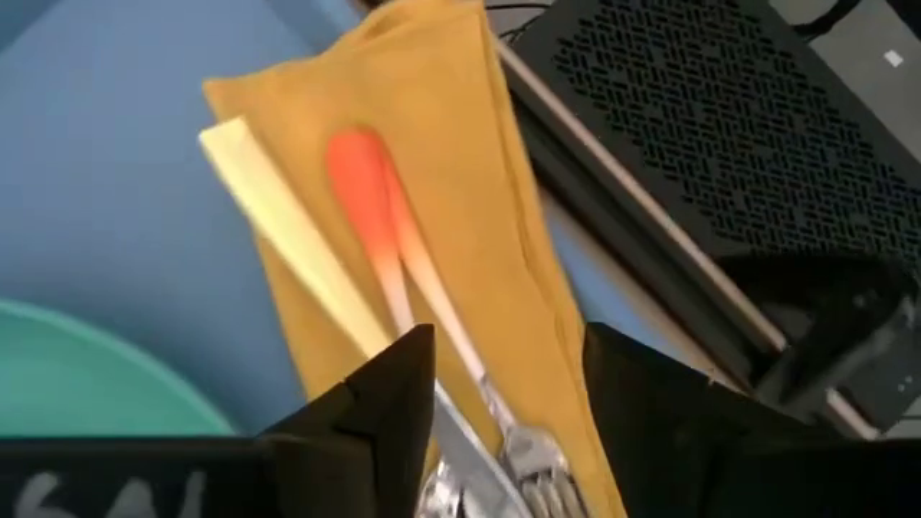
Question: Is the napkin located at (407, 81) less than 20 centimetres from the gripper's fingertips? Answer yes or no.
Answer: Yes

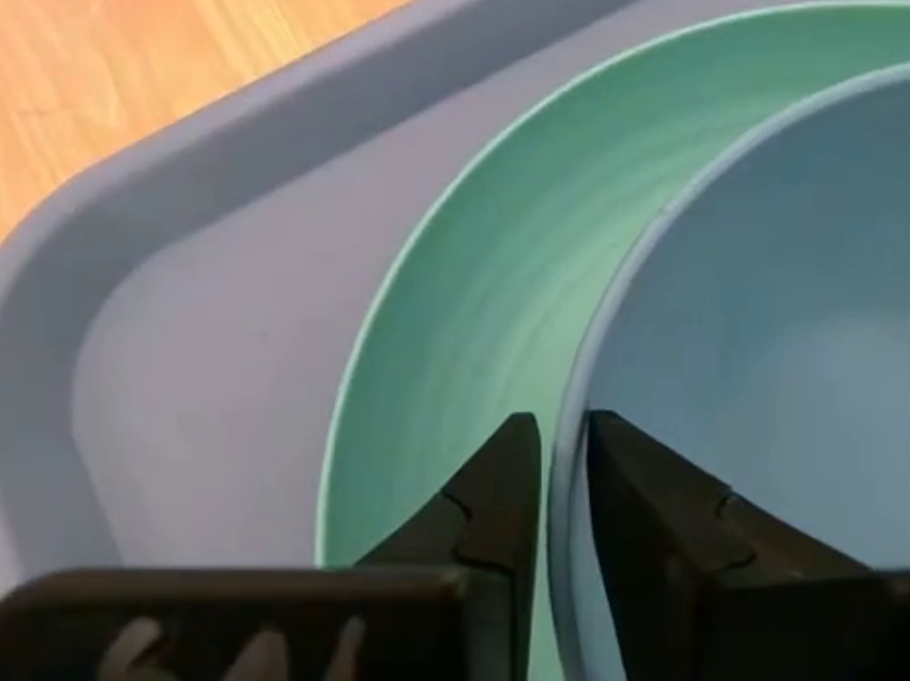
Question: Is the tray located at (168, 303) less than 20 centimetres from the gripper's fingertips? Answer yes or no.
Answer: Yes

